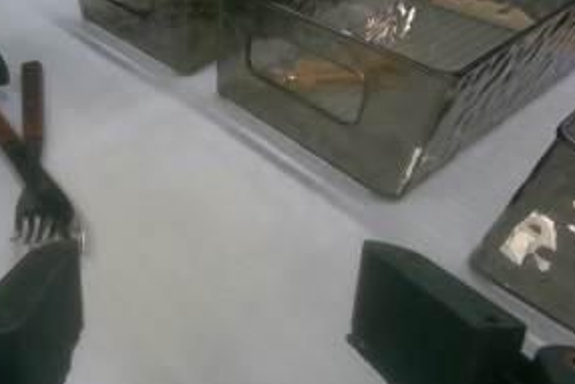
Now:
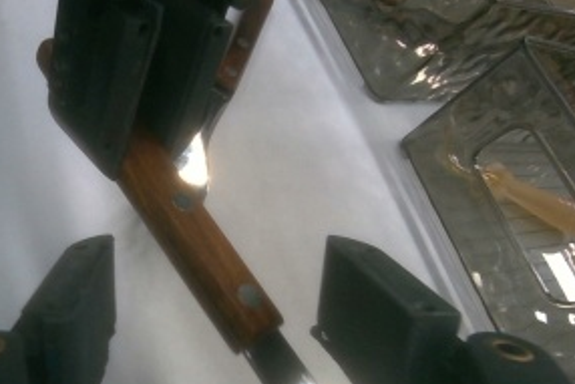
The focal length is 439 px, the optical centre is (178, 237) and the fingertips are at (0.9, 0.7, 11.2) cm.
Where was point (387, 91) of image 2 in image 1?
[189, 63]
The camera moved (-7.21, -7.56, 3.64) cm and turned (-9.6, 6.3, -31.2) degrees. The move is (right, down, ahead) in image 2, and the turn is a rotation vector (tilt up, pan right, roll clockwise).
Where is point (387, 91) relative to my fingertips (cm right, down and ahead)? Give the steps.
Same point in image 1: (189, 63)
Lens distortion: small
Without the rotation = (189, 63) rotated by (9.6, -6.3, 31.2) degrees = (258, -2)
Parallax in x = 258 - 387 = -129 px
Pixels from centre = 258 - 178 = 80 px
Depth = (focal length * move right - pixels from centre * move ahead) / parallax = (439 * (-7.21) - 80 * 3.64) / (-129) = (-3165.19 - 291.2) / (-129) = -3456.39 / (-129) = 26.8 cm
Right of the camera ~ 12.9 cm
Down from the camera ~ -9.0 cm
Offset = (right, down, depth) - fingertips = (12.9, -9.0, 26.8) - (0.9, 0.7, 11.2) = (12.0, -9.7, 15.6) cm
Would closing now pinch that exact spot? no
